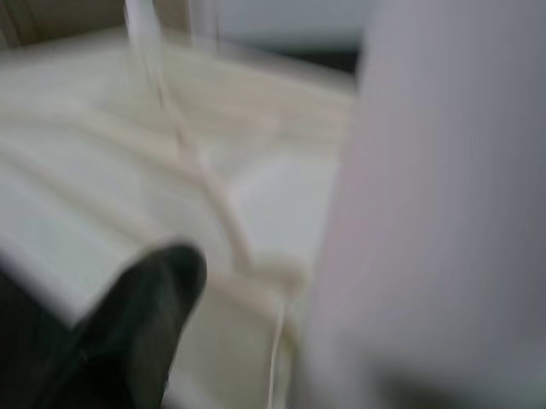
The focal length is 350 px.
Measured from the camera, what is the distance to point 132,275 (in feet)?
0.24

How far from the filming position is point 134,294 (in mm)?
69

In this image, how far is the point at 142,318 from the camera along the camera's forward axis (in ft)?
0.22
